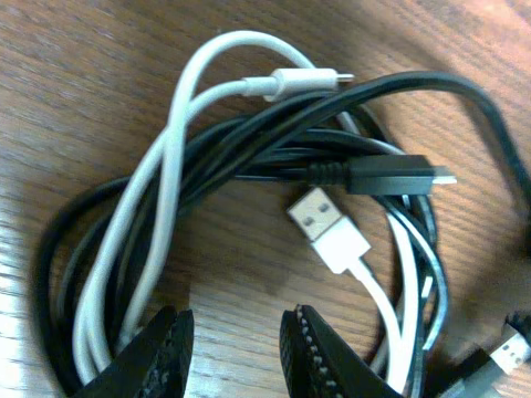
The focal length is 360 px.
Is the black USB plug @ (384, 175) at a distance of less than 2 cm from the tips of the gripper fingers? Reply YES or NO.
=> NO
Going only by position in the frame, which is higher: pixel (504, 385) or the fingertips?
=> the fingertips
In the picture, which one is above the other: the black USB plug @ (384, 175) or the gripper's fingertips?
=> the black USB plug @ (384, 175)
